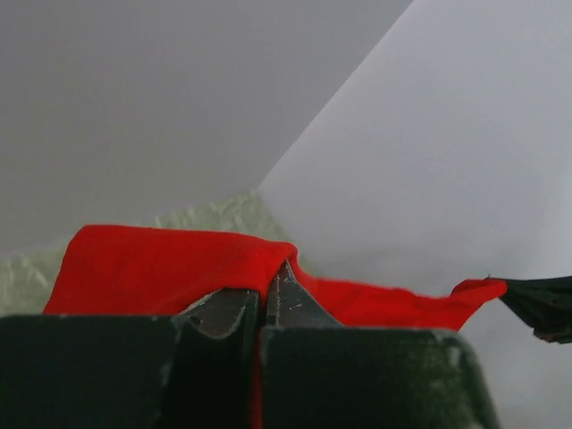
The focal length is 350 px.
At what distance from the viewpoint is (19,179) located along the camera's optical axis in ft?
1.33

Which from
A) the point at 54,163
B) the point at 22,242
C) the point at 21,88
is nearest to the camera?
the point at 21,88

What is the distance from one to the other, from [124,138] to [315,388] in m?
0.51

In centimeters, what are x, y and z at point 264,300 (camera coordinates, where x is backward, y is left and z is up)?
(-9.4, 0.6, -2.3)

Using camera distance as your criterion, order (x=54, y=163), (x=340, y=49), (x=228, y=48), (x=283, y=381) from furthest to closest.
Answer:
1. (x=340, y=49)
2. (x=228, y=48)
3. (x=54, y=163)
4. (x=283, y=381)

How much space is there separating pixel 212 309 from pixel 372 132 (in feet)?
2.56

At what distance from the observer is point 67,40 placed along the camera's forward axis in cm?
31.2

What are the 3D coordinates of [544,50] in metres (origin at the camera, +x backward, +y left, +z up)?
(-0.613, -0.460, 0.294)

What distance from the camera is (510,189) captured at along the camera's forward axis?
0.68 m

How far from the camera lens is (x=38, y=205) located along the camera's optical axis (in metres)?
0.46

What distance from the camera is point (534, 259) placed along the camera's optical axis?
687mm

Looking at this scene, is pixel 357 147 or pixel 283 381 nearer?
pixel 283 381

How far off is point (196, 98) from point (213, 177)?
27.0 cm

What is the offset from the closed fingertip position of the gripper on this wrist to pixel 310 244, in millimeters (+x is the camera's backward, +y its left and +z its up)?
(-803, -76, -57)

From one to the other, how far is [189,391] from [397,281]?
865mm

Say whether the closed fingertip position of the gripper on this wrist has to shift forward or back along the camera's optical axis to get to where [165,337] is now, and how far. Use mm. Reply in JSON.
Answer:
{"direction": "back", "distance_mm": 116}

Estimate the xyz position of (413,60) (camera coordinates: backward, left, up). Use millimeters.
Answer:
(-723, -268, 326)

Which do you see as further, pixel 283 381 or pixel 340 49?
pixel 340 49

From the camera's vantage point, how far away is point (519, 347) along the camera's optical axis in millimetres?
735

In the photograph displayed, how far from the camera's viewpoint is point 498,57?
648 mm

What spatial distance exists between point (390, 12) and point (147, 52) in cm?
51.9

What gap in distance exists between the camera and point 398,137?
2.538ft

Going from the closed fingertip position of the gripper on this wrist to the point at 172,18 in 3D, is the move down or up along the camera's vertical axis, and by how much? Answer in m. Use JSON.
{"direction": "up", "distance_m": 0.228}

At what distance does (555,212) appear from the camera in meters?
0.65

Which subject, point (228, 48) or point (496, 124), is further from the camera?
point (496, 124)

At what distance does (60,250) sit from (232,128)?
35.0 cm

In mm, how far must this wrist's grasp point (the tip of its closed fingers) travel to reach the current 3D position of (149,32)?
328
